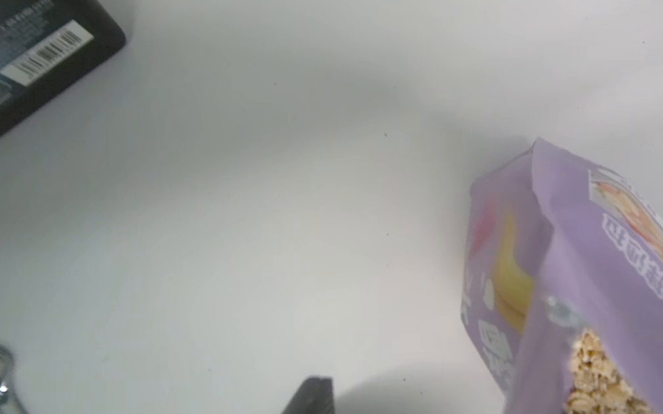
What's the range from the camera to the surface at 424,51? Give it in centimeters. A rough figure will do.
29
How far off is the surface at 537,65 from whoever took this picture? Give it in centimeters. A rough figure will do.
29
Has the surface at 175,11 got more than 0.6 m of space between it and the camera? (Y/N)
N
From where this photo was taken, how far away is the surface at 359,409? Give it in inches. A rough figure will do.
11
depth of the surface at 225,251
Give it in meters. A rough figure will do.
0.28
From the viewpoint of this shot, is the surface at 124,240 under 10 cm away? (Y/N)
N
